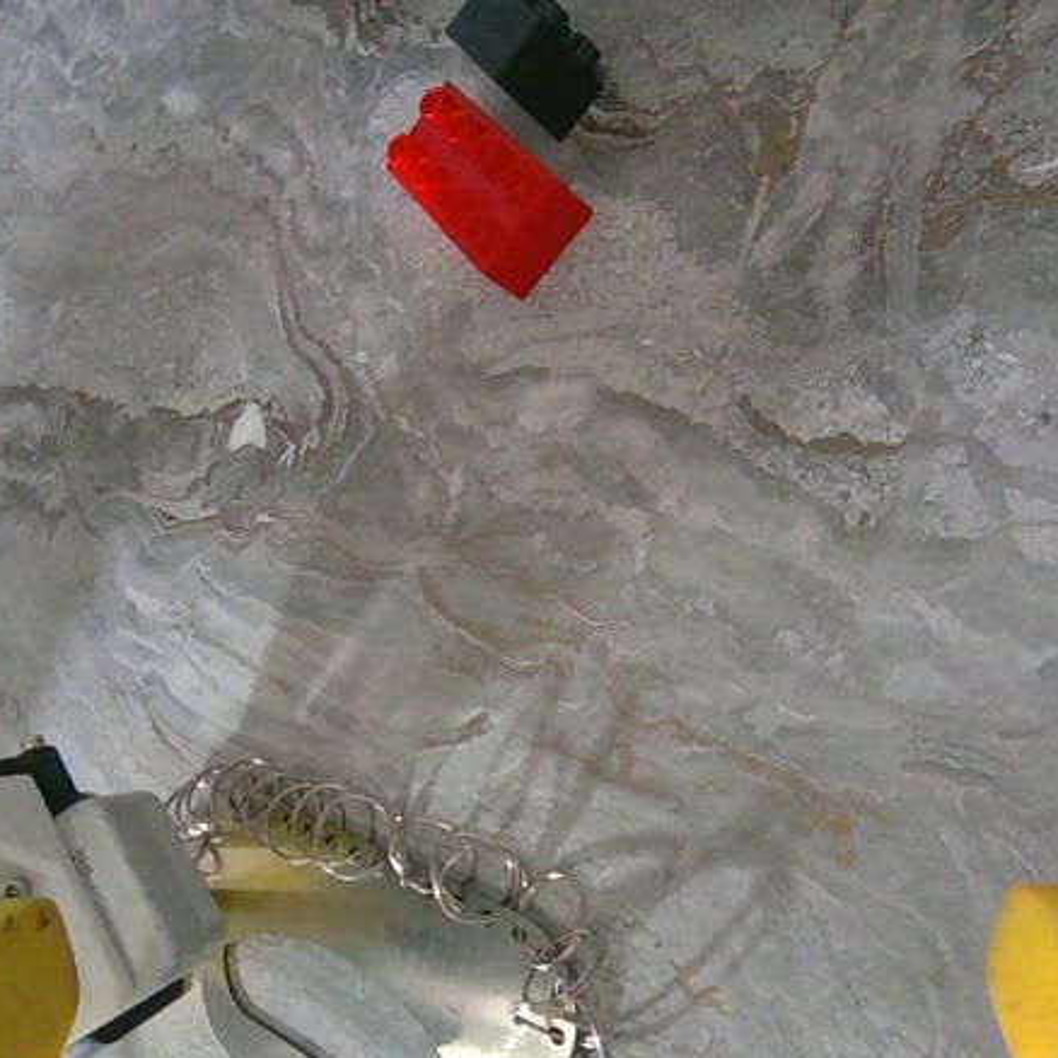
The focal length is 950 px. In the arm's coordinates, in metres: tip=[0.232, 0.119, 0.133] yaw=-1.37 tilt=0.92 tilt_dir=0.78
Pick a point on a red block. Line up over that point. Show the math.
Red block: pixel (506, 211)
Going straight down, the gripper lands at: (884, 890)
Offset right in the image ≈ -0.070 m
Offset up in the image ≈ 0.173 m
Image right, in the arm's axes = (cos(yaw), sin(yaw)) = (cos(-1.37), sin(-1.37)) = (0.199, -0.980)
Image up, in the arm's axes = (-sin(yaw), cos(yaw)) = (0.980, 0.199)
Move = offset right × image right + offset up × image up = -0.070 × (0.199, -0.980) + 0.173 × (0.980, 0.199) = (0.156, 0.103) m
New position = tip + move = (0.232, 0.119) + (0.156, 0.103) = (0.388, 0.222) m
Length of the move = √(0.156² + 0.103²) = 0.187 m
Lined up to begin with (within 0.02 m)? 0.187 ≥ 0.02, so no
